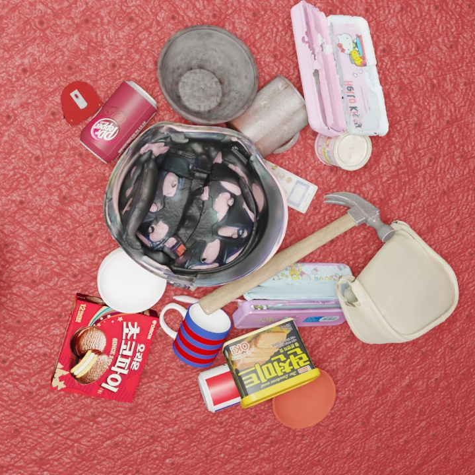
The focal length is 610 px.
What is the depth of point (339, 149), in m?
0.935
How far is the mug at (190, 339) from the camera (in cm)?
97.9
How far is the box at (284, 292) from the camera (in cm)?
103.1
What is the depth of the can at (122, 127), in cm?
87.5
